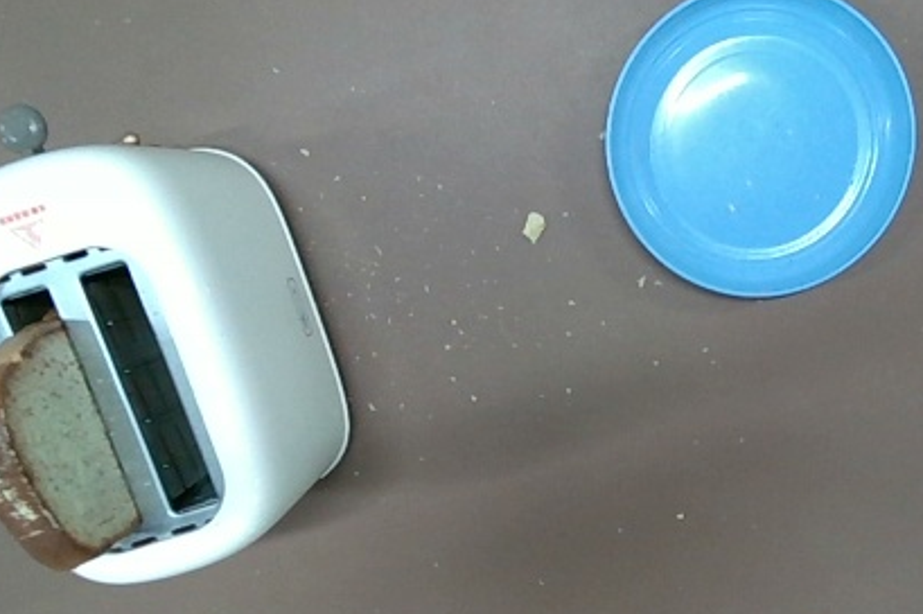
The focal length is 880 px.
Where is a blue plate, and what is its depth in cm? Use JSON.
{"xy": [759, 118], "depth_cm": 56.8}
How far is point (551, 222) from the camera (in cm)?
58.4
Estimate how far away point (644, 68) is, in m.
0.556
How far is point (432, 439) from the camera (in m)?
0.605
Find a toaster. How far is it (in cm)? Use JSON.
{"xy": [163, 258], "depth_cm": 42.3}
